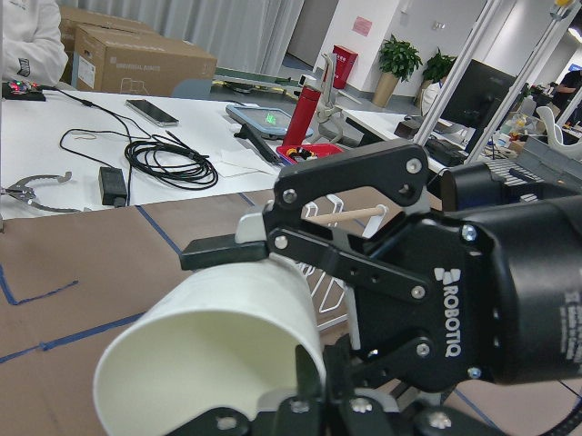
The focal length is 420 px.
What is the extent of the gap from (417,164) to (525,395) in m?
0.709

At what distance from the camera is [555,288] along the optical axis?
14.5 centimetres

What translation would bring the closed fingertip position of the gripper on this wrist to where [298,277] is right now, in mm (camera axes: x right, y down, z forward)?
(-10, -33, 20)

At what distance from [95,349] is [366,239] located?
16.83 inches

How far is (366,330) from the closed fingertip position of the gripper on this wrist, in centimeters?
2.5

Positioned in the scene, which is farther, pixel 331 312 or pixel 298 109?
pixel 298 109

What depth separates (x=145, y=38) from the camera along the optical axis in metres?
3.013

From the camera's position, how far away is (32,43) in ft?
4.445

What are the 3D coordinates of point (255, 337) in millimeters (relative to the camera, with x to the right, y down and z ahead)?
(-17, 51, 183)

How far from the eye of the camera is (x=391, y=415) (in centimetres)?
11.6

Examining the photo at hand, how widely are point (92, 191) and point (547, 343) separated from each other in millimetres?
881

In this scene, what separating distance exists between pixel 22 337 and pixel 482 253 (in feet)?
1.640

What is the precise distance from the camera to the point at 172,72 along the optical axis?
299.5 centimetres

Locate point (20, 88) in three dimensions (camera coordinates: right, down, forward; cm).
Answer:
(-70.5, -34.0, 108.5)

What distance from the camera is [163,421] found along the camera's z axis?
16.7 cm

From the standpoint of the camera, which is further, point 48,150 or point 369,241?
point 48,150

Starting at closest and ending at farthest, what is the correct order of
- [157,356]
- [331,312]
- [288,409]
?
[288,409] → [157,356] → [331,312]

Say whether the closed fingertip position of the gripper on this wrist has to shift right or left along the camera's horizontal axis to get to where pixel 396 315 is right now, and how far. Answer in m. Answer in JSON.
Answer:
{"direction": "right", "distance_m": 0.029}

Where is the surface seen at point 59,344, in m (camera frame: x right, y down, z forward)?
(-0.266, 0.142, 0.478)

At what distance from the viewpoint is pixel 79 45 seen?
2730 mm

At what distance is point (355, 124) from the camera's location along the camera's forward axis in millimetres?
2188

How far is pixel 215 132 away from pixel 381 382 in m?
1.258

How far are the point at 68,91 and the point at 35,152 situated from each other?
0.382 meters

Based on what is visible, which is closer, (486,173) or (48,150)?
(486,173)

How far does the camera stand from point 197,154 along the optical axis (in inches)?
44.74

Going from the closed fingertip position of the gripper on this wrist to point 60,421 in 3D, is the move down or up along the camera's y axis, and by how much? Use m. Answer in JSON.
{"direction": "down", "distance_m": 0.141}

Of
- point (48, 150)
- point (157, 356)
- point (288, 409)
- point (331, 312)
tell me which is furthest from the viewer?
point (48, 150)
